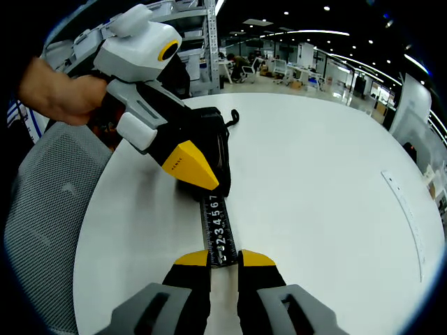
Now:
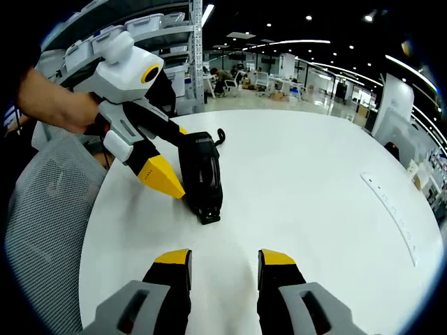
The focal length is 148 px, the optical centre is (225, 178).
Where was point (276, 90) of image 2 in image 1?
[295, 79]
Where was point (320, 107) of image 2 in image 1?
[338, 100]
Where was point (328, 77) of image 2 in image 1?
[347, 70]
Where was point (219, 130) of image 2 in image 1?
[233, 111]
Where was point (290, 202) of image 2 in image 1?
[305, 194]
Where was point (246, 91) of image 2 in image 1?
[264, 77]
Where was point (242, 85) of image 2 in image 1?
[260, 72]
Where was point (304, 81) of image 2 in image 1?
[323, 72]
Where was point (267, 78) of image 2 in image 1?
[285, 66]
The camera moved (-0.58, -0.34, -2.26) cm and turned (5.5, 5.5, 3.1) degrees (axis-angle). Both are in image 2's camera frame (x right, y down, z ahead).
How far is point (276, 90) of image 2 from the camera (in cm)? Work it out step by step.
Same point in image 1: (295, 79)
Lens distortion: too large to triangulate
Depth by eye ≈ 360.9 cm
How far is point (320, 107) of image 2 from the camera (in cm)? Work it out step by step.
Same point in image 1: (338, 100)
Lens distortion: too large to triangulate
Depth by eye ≈ 349.8 cm
